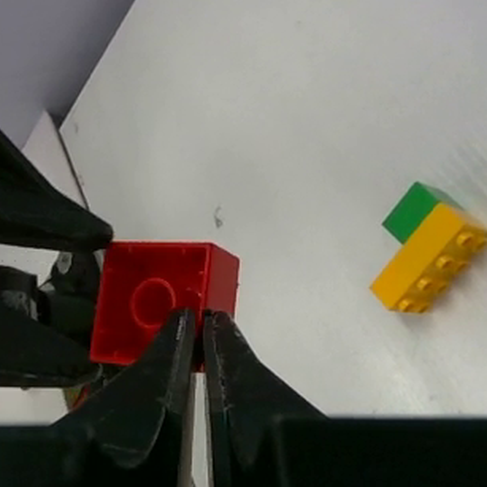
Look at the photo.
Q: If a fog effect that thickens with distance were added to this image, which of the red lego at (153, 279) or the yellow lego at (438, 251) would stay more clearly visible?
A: The red lego
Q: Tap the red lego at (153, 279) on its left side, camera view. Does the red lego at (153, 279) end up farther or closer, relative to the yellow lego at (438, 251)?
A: Closer
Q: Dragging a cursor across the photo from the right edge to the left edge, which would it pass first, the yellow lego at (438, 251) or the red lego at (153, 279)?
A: The yellow lego
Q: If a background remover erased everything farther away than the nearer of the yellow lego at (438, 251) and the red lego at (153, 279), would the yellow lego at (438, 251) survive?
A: No
